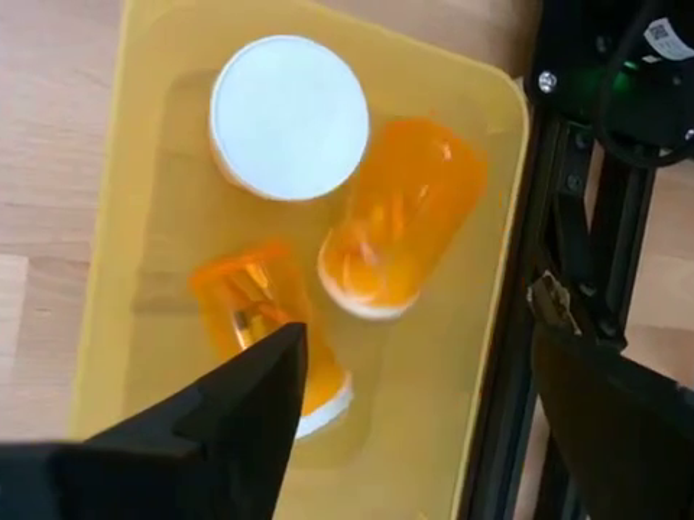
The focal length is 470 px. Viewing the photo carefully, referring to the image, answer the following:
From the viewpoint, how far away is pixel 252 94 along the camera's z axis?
0.421 ft

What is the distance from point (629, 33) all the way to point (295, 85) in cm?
17.4

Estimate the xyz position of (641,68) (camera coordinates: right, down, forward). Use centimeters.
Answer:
(15.1, -9.8, 22.8)

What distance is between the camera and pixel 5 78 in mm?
167

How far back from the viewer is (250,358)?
84 millimetres

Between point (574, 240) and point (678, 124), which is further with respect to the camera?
point (678, 124)

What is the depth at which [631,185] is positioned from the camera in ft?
0.818

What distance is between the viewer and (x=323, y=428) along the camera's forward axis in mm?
217

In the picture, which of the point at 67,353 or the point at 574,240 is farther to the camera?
the point at 574,240

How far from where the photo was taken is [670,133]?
0.242m

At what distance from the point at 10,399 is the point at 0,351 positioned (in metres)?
0.018

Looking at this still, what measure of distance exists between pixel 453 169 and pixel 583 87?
0.096 m

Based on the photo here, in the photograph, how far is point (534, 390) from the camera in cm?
24.0

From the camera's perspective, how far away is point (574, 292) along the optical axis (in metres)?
0.204

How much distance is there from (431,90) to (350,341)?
12.1 cm

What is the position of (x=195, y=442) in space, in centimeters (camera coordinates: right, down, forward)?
(-1.8, 2.2, 5.8)

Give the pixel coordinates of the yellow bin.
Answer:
(110, 289)

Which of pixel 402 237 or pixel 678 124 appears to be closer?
pixel 402 237
